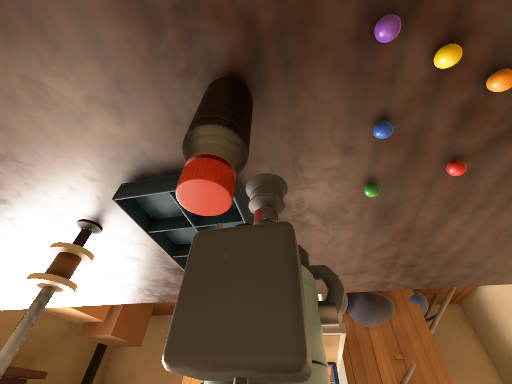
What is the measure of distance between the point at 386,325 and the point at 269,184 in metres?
3.005

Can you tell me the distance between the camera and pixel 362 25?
0.589 feet

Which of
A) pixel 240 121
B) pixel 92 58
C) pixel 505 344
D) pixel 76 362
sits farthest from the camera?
pixel 76 362

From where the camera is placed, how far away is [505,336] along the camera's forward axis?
2345 millimetres

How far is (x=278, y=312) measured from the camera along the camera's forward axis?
0.050m

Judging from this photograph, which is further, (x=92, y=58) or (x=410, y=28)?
(x=92, y=58)

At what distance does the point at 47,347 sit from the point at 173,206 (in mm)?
3870

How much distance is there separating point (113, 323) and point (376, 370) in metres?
2.854

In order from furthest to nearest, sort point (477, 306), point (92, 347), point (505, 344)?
1. point (92, 347)
2. point (477, 306)
3. point (505, 344)

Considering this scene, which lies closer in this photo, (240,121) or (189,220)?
(240,121)

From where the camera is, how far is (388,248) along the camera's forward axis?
41.4 cm

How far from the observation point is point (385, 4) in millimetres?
170

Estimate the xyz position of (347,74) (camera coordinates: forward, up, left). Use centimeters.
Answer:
(20.6, 10.6, -8.2)

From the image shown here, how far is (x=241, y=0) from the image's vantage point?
171mm

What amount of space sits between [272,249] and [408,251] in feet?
1.517

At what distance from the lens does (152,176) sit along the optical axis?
0.304 metres

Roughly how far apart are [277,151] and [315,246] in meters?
0.225

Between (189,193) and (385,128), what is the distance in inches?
7.91

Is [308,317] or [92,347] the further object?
[92,347]

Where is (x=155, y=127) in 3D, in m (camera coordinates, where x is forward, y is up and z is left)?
(0.251, 0.071, 0.110)

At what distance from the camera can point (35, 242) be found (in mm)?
439

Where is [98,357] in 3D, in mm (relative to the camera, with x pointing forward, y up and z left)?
(2949, -2136, 2033)

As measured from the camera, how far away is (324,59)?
19.8 cm
